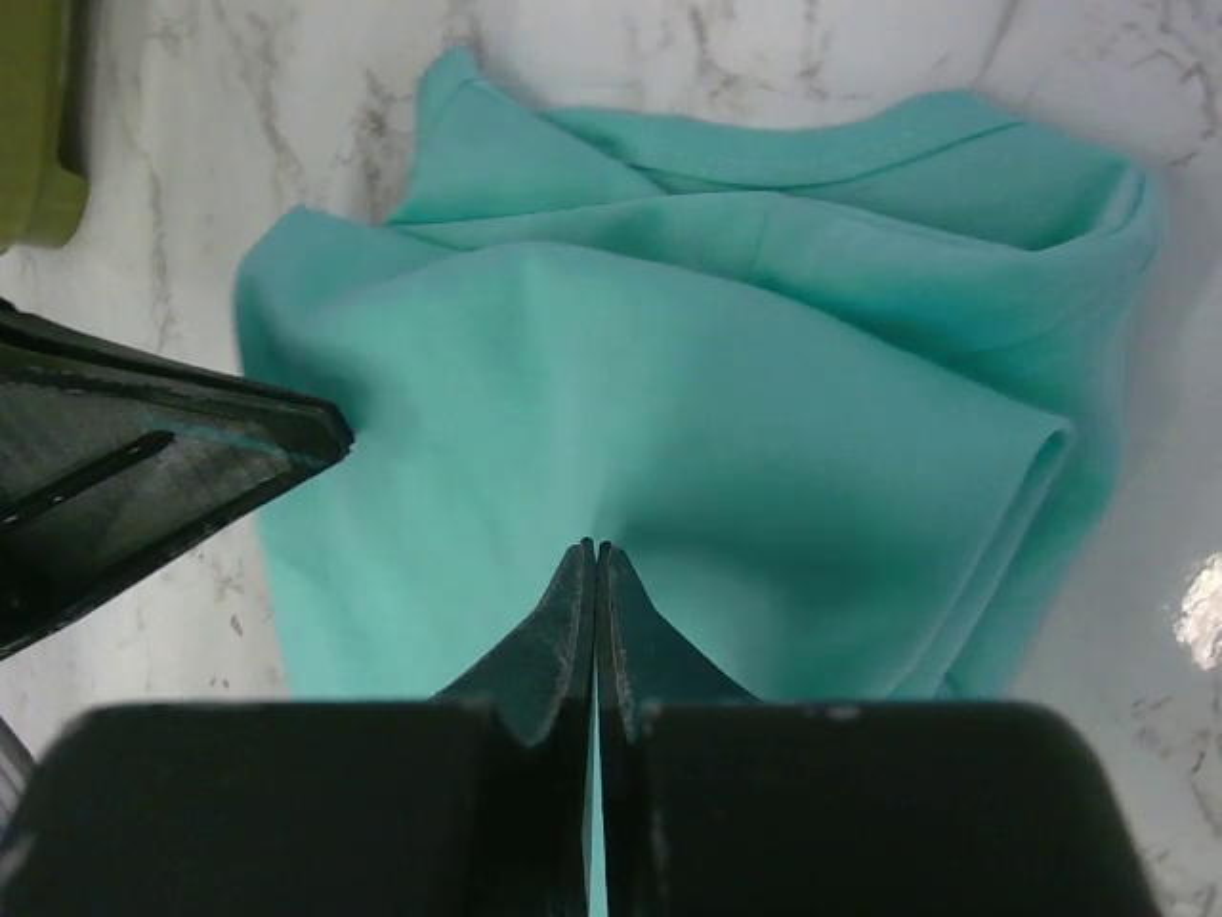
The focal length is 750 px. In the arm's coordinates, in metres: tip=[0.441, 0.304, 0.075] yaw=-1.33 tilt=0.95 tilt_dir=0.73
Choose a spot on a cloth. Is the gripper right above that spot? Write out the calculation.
Cloth: at (808, 367)
Spot straight below the gripper: (717, 528)
Gap right in the picture ≈ 0.038 m
Gap up in the picture ≈ 0.038 m
Picture right, in the arm's axes = (cos(yaw), sin(yaw)) = (cos(-1.33), sin(-1.33)) = (0.238, -0.971)
Picture up, in the arm's axes = (-sin(yaw), cos(yaw)) = (0.971, 0.238)
Move = gap right · picture right + gap up · picture up = 0.038 · (0.238, -0.971) + 0.038 · (0.971, 0.238) = (0.046, -0.028) m
New position = tip + move = (0.441, 0.304) + (0.046, -0.028) = (0.487, 0.276) m
Length of the move = √(0.046² + (-0.028)²) = 0.054 m
Lined up (within 0.02 m)? 0.054 ≥ 0.02, so no
